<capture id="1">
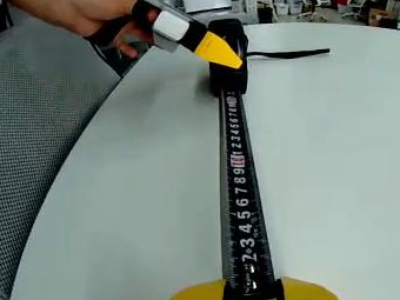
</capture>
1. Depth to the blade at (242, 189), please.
6.4 inches, roughly.
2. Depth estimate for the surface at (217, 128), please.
Approximately 9.5 inches.
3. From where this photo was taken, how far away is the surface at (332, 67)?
Maybe 12.6 inches.
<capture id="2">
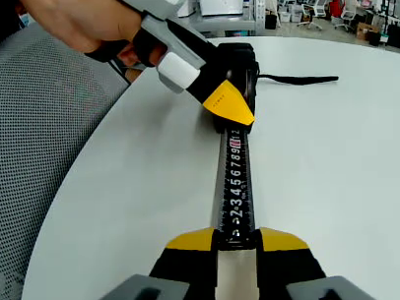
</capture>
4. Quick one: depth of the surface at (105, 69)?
Roughly 12.7 inches from the viewpoint.
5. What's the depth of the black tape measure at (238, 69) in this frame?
7.6 inches from the camera.
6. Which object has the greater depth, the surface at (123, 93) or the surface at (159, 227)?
My answer is the surface at (123, 93).
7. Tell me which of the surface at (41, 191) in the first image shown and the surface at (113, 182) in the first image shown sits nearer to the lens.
The surface at (113, 182) in the first image shown is nearer.
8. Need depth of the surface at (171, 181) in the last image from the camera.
Roughly 7.5 inches.
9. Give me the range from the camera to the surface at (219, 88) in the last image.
The surface at (219, 88) in the last image sits about 6.5 inches away.
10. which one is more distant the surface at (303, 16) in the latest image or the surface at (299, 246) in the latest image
That's the surface at (303, 16) in the latest image.
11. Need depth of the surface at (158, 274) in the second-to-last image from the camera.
Approximately 5.4 inches.
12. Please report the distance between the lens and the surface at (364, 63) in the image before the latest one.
Approximately 12.6 inches.
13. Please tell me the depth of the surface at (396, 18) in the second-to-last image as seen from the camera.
I'd estimate 115.4 inches.
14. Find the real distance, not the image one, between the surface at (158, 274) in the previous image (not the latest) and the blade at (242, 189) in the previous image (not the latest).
About 3.1 inches.
